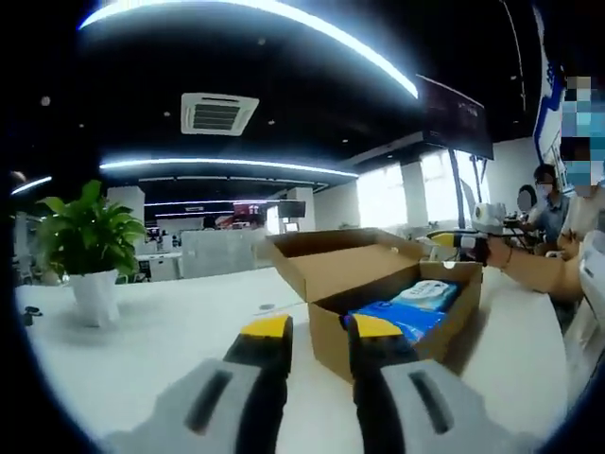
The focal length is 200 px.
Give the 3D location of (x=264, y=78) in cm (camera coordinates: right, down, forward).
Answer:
(-62.7, -179.5, 179.5)

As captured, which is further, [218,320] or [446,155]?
[446,155]

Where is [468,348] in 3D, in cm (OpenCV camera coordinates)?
(21.0, 16.4, 17.7)

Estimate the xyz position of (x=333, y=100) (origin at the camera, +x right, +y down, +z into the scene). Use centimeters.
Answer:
(23.8, -189.8, 246.5)

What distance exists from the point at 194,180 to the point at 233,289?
4.968 metres

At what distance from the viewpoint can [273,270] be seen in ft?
3.298

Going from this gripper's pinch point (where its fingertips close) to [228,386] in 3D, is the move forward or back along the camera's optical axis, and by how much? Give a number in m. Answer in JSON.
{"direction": "back", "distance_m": 0.079}

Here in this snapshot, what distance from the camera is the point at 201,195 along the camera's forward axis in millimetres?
5085

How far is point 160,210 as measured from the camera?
14.438ft

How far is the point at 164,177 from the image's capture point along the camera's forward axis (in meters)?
3.737

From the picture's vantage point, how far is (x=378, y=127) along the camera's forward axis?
3.338m

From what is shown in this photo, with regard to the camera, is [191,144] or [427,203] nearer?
[191,144]

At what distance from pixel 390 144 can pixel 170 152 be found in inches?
183.93

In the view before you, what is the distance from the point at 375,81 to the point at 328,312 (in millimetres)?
2875

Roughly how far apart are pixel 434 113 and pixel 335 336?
93.1cm

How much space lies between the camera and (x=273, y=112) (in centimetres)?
254.6

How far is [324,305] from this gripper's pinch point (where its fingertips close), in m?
0.136

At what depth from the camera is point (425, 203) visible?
4130 millimetres

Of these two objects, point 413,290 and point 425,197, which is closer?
point 413,290

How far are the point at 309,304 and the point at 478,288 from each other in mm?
300

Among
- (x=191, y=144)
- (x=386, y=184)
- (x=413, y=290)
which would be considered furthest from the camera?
(x=386, y=184)

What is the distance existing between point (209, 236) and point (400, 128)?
12.609 ft

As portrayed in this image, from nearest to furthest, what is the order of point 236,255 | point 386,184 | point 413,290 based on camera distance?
point 413,290 < point 236,255 < point 386,184

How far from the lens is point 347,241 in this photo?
0.467 meters

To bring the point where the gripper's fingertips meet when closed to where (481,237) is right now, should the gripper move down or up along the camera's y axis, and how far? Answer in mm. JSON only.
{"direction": "up", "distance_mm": 35}

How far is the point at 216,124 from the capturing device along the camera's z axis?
7.154 feet

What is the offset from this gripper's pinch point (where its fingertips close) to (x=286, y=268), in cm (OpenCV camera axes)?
(-4.2, 0.5, 16.2)
